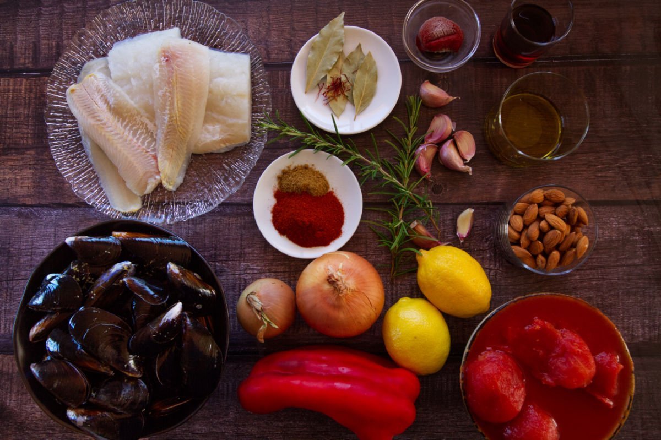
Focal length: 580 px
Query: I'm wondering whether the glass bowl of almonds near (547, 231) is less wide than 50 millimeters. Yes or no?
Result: no
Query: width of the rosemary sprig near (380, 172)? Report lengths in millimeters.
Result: approx. 101 millimeters
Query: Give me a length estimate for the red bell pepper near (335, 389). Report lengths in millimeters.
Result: approx. 146 millimeters
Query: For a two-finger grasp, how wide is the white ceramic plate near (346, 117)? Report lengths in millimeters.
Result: approx. 108 millimeters
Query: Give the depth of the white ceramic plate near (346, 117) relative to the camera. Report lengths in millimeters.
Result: approx. 580 millimeters
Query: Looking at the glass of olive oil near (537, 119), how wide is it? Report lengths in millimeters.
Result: approx. 88 millimeters
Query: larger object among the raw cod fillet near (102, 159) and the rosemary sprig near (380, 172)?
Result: the rosemary sprig
